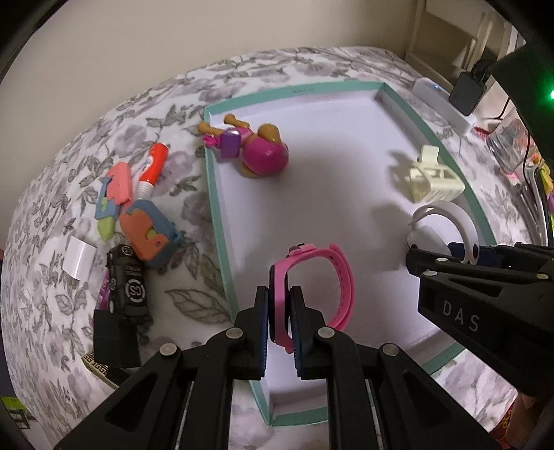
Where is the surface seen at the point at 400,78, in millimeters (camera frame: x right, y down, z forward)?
(221, -283, 250)

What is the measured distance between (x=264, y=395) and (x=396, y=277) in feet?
0.419

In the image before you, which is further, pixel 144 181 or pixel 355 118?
pixel 355 118

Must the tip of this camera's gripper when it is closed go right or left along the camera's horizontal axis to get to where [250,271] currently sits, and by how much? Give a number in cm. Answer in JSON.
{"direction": "left", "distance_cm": 1.9}

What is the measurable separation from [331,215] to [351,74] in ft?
0.881

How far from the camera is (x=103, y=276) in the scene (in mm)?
168

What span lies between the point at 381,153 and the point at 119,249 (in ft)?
0.875

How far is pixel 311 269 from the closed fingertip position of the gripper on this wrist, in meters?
0.037

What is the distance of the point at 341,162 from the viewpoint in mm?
185

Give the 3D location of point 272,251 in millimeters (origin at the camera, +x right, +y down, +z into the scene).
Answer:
(-3, 10, 161)

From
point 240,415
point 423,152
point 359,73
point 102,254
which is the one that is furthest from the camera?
point 359,73

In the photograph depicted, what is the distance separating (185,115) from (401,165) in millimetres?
274

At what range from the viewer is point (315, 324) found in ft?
0.275

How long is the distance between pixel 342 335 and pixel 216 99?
30.7 centimetres

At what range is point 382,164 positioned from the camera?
7.14 inches

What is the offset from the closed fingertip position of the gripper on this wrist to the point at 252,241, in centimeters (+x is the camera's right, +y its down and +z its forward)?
(-1.8, -3.2, 3.4)

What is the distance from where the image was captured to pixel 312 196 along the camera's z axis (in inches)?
6.86

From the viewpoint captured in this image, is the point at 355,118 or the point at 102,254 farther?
the point at 355,118

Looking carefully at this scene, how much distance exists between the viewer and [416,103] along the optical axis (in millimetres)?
223

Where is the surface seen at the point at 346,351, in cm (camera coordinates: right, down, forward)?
(2.5, 4.0, 6.5)

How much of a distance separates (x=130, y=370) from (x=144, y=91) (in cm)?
48.3

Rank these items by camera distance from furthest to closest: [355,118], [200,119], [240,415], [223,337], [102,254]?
[200,119], [355,118], [102,254], [240,415], [223,337]

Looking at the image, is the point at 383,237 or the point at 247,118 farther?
the point at 247,118

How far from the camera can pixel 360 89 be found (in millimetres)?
208

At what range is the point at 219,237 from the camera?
14.3 cm

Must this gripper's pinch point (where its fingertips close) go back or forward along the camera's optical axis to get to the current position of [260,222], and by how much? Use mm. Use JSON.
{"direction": "forward", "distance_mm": 39}

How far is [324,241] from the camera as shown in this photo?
16.0 cm
